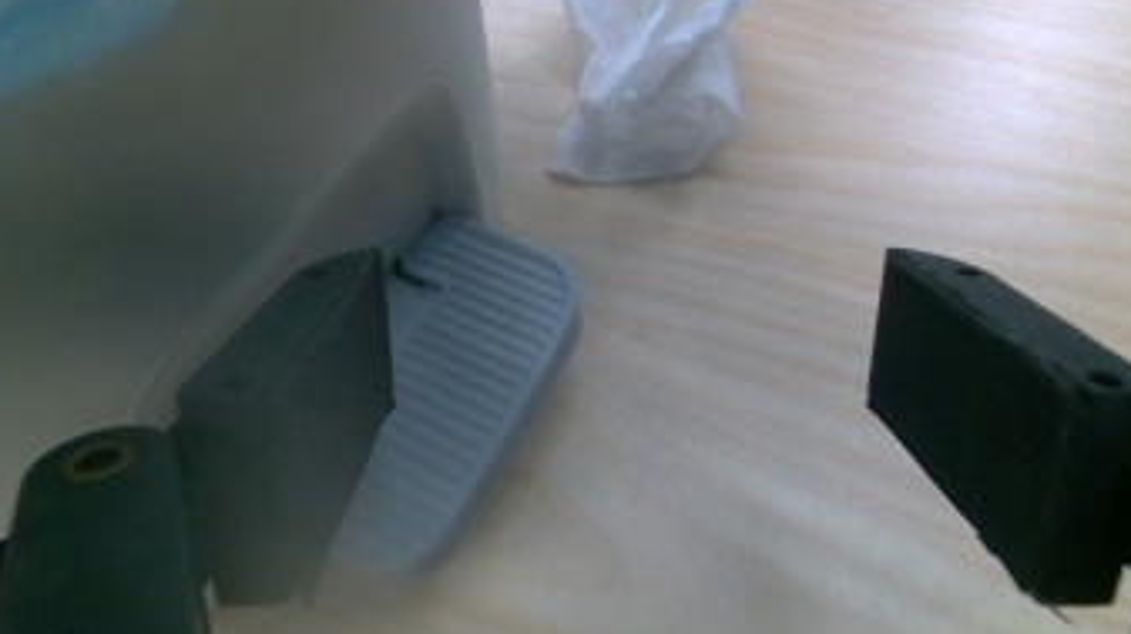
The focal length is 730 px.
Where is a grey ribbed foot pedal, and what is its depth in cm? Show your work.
Pixel: (471, 350)
Endpoints: (359, 564), (512, 243)
Span in pixels = √((512 - 359)² + (564 - 243)²) = 356 px
True span ≈ 6.5 cm
Distance from the camera = focal length × true span / span in pixels = 730 × 6.5 / 356 = 13.3 cm
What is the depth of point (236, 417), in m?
0.065
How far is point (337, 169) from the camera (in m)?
0.120
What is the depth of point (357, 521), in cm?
12.2
